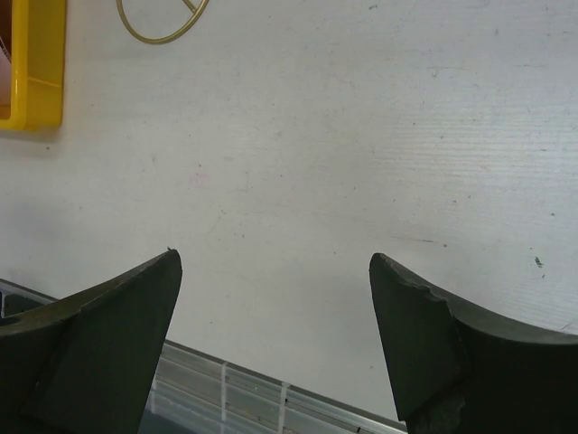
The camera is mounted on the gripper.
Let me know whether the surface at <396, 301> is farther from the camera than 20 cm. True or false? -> false
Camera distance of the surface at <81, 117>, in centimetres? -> about 45 cm
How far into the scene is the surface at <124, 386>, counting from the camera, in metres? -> about 0.10 m
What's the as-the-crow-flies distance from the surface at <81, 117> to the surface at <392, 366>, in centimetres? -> about 49 cm
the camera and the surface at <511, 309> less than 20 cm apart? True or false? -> false
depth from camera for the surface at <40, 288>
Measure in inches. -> about 20 in
